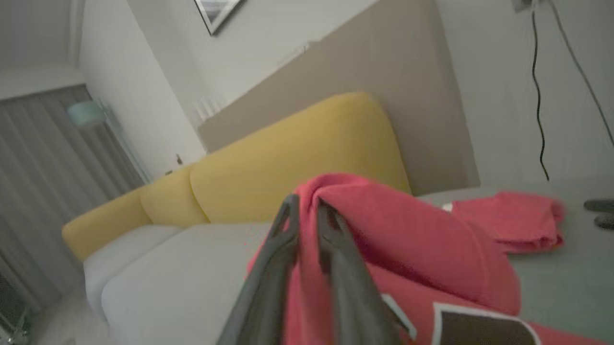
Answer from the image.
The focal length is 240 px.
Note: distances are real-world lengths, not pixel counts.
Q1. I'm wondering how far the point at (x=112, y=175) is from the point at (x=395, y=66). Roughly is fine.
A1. 3.31 meters

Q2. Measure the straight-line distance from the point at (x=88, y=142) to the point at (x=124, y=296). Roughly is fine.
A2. 2.80 meters

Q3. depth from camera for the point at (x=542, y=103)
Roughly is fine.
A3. 0.76 meters

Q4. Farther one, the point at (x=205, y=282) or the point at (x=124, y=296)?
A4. the point at (x=124, y=296)

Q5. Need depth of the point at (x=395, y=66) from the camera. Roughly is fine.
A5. 0.75 meters

